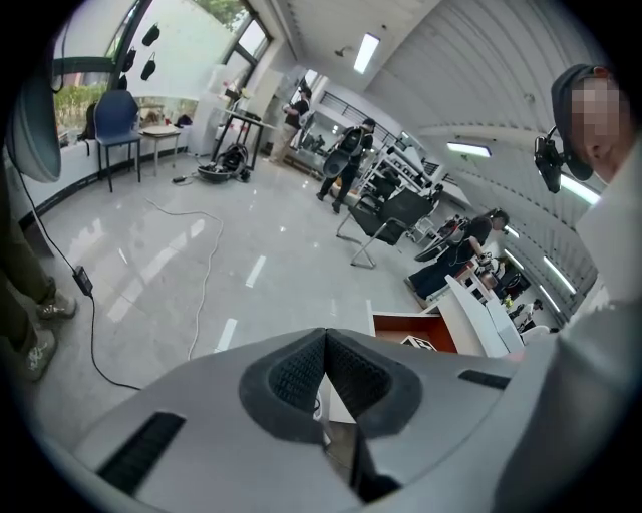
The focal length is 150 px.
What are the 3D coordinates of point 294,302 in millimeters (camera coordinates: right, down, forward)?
(-189, 309, 948)

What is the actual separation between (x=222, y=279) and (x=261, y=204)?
1050 millimetres

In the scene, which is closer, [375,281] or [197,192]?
[197,192]

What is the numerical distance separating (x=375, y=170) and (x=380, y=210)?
8.714ft

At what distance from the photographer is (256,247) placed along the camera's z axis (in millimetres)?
1100

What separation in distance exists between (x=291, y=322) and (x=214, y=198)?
1330mm

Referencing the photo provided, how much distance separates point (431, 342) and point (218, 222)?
1.502m

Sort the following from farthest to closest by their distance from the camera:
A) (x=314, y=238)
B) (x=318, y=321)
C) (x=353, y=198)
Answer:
(x=353, y=198) > (x=314, y=238) > (x=318, y=321)

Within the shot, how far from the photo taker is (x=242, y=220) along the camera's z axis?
1.229 metres

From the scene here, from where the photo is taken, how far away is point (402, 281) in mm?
2066

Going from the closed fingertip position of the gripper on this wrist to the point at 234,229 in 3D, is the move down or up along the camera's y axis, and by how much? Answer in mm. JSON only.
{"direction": "up", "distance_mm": 249}

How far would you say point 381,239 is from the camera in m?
1.479

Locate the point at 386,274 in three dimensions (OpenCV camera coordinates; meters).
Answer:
(0.848, 0.265, 1.953)

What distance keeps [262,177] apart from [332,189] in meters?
1.544

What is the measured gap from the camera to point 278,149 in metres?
2.907

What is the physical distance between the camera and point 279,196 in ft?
6.356

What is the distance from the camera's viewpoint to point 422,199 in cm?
144.5

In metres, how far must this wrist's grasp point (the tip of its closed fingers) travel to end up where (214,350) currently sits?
0.746

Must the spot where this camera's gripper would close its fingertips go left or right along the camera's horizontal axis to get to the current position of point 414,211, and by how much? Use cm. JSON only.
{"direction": "right", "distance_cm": 95.4}

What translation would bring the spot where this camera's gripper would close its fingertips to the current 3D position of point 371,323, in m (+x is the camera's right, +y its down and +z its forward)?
(0.119, 0.129, 0.262)

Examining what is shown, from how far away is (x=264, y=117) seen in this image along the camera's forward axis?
245.1 centimetres

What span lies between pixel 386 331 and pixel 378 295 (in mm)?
1076

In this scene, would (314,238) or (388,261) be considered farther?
(388,261)

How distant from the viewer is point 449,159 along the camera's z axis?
3251 mm

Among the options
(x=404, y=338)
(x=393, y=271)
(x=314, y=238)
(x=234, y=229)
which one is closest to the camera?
(x=404, y=338)

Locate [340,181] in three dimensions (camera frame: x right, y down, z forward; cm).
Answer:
(37.5, -162.0, 318.2)

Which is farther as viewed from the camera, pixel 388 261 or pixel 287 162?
pixel 287 162
